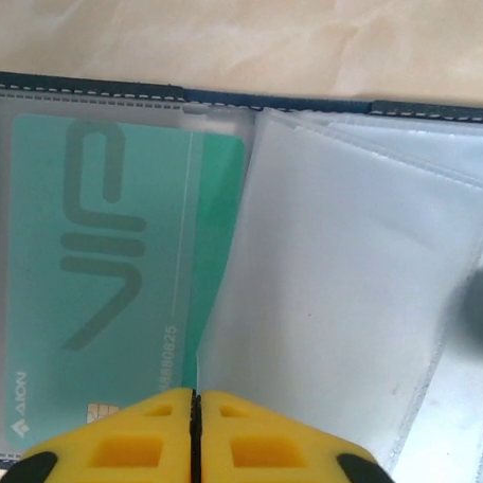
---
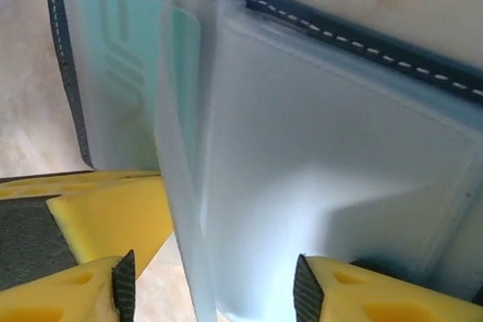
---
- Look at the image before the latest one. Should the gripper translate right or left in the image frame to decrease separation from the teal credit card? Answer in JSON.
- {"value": "left"}
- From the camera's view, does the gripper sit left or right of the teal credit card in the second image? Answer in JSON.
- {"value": "right"}
